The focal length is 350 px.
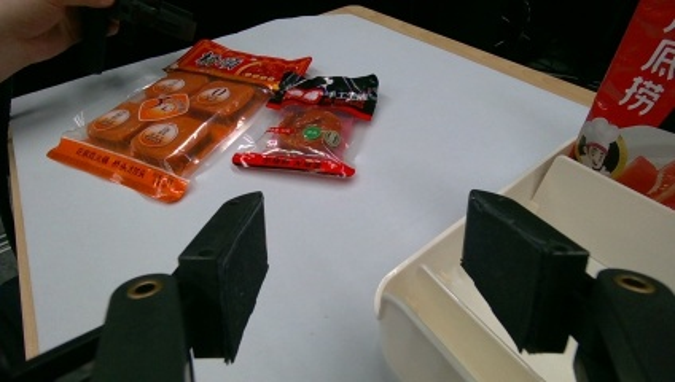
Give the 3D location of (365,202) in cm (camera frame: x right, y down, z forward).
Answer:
(2.3, 1.0, 28.6)

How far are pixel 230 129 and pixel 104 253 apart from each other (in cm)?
16.2

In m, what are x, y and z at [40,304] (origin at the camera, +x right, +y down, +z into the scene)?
(-0.203, 0.078, 0.236)

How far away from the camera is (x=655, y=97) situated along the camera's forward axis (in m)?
0.186

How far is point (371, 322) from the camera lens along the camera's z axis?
0.215m

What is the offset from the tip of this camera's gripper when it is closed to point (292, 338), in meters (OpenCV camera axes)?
(-0.036, 0.083, 0.098)

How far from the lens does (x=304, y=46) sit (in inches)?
20.00

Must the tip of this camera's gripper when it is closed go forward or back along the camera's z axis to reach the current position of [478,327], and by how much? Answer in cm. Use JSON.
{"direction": "forward", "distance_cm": 3.4}

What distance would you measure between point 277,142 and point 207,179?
7.2 cm

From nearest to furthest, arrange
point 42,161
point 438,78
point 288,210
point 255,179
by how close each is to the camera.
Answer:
point 288,210 → point 255,179 → point 42,161 → point 438,78

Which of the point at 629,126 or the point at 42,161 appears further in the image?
the point at 42,161

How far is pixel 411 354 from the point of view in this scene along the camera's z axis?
0.475ft

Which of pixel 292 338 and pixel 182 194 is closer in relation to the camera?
pixel 292 338

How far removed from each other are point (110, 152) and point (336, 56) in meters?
0.303

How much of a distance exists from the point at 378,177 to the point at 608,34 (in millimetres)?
1578

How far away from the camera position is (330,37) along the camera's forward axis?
1.735ft

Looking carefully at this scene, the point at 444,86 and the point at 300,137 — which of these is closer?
the point at 300,137

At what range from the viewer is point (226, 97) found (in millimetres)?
380

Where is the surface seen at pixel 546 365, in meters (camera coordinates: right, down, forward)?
(0.118, 0.098, 0.193)

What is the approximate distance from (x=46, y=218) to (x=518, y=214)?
357mm

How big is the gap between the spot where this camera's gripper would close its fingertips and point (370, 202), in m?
0.174

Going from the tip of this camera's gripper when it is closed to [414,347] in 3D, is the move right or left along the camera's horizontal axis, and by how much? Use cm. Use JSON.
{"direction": "right", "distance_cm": 2.2}

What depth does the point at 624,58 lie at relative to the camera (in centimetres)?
19.6

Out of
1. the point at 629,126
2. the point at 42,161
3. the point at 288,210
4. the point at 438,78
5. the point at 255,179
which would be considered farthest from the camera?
the point at 438,78

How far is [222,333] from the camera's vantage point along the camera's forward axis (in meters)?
0.070

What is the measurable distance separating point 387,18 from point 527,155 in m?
0.380

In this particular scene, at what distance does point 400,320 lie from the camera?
135 millimetres
